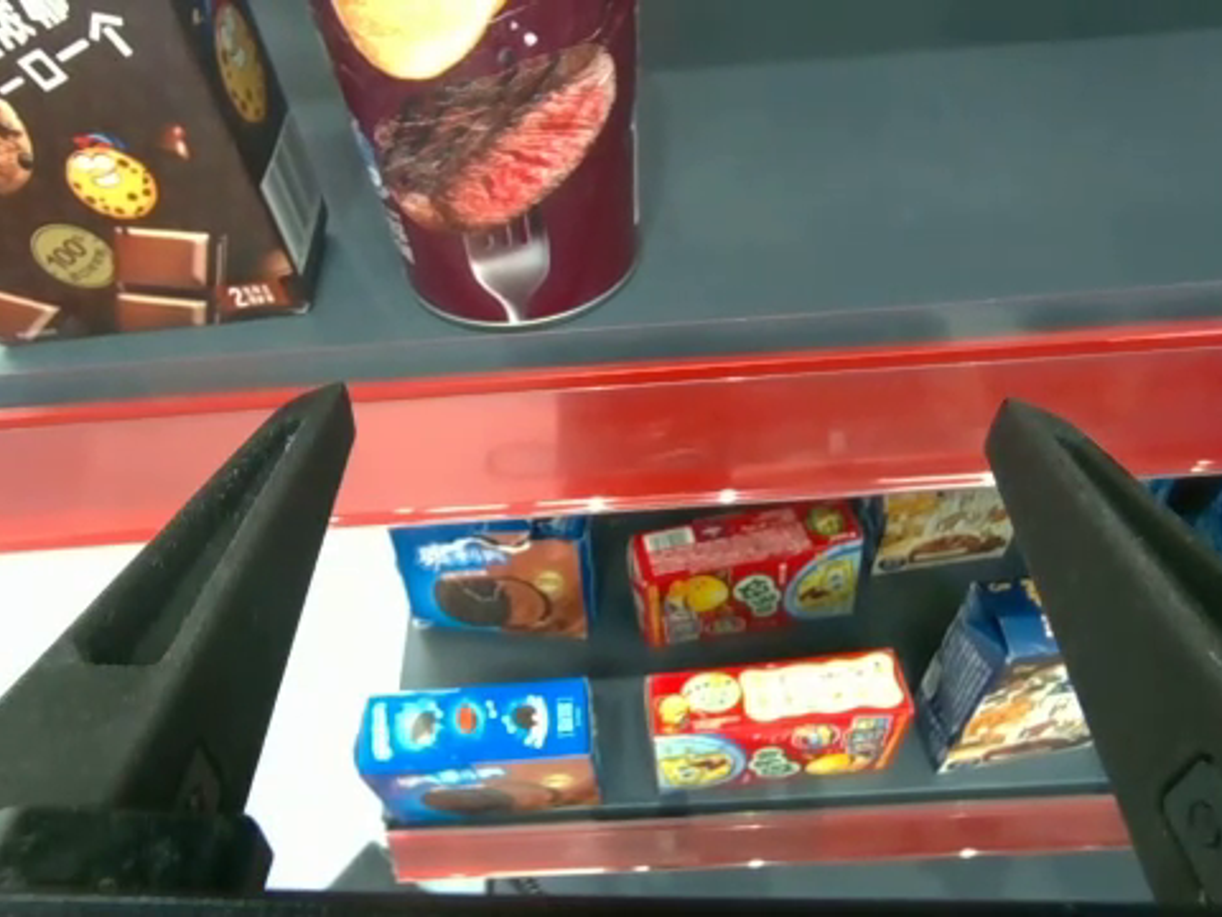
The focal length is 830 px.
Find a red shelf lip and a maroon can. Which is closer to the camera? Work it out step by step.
Red shelf lip: at (1057, 824), depth ≈ 52.2 cm
Maroon can: at (487, 85), depth ≈ 16.9 cm
Depths: 16.9 < 52.2
Closer: maroon can
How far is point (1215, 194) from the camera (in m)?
0.229
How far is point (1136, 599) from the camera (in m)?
0.091
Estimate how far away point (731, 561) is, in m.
0.540
